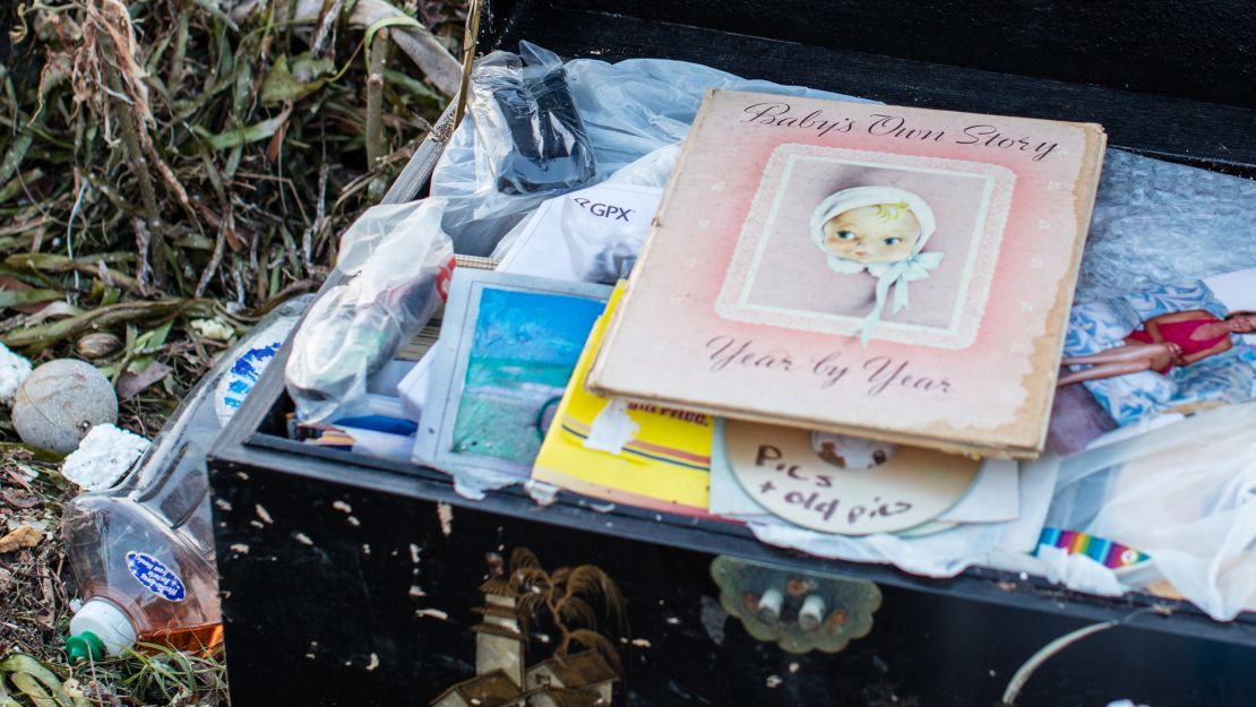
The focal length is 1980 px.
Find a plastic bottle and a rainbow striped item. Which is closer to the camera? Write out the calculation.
Plastic bottle: pixel (155, 533), depth ≈ 119.0 cm
Rainbow striped item: pixel (1092, 548), depth ≈ 92.5 cm
Compare the depths: 92.5 < 119.0
Answer: rainbow striped item
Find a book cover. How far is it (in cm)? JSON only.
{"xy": [860, 272], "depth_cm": 98.7}
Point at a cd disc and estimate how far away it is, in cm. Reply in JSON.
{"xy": [843, 477], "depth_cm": 93.5}
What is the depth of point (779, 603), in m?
0.926
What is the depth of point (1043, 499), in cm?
93.0
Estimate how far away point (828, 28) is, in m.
1.268
